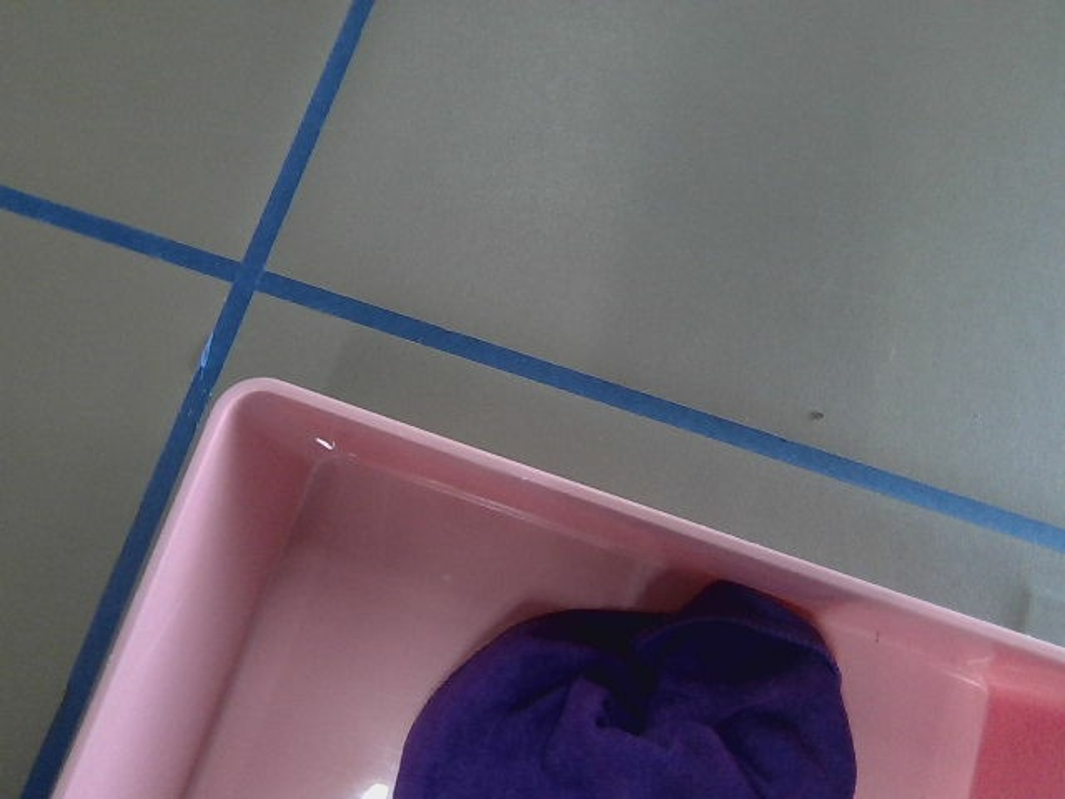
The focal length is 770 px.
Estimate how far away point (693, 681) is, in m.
0.30
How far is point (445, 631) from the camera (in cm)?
32.0
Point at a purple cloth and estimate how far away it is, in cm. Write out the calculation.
Pixel: (708, 699)
Opposite edges: (438, 689), (839, 689)
Size in the image = 839 − 438 = 401 px
Actual size ≈ 16.1 cm
Depth = focal length × actual size ÷ size in the image = 770 × 16.1 ÷ 401 = 30.9 cm
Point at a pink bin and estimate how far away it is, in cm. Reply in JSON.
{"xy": [341, 550], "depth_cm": 32.2}
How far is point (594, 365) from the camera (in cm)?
34.6
